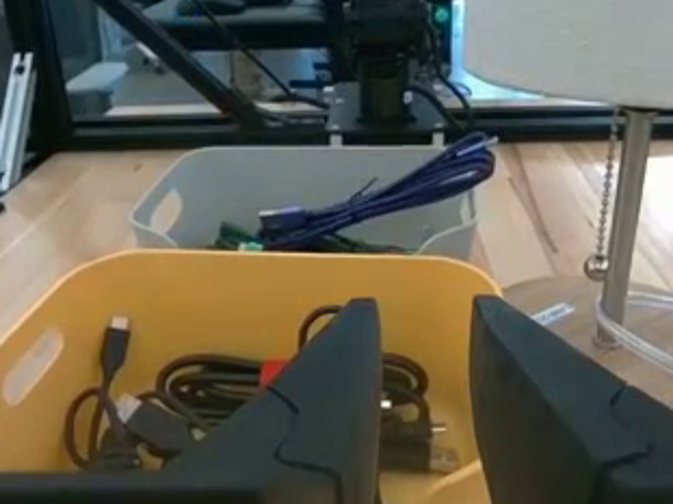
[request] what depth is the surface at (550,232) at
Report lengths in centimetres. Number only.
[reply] 54.1
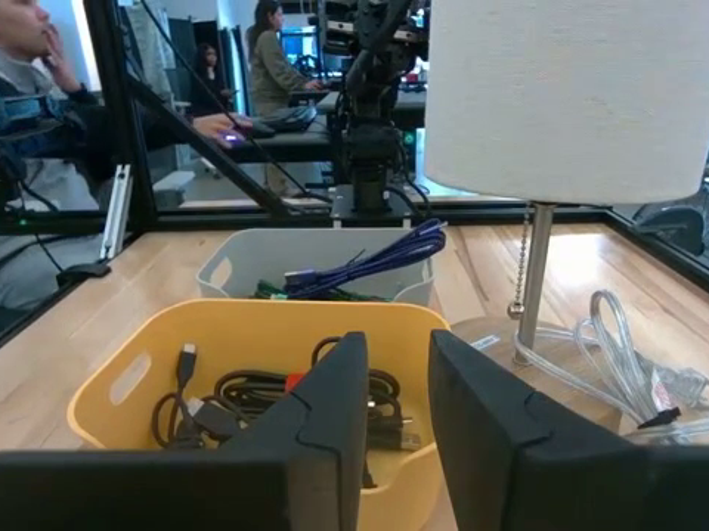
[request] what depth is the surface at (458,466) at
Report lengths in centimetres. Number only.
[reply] 8.6
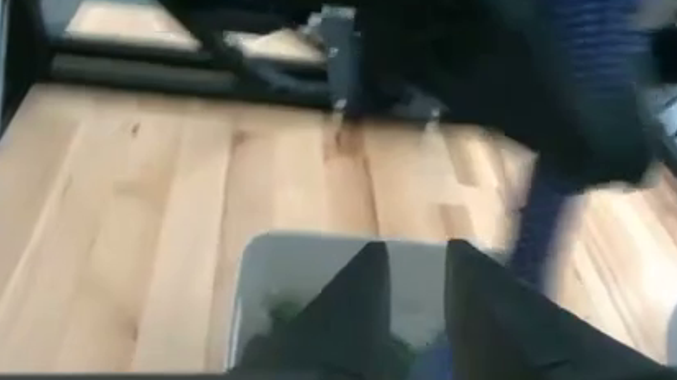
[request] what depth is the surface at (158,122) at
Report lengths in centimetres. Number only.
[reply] 53.1
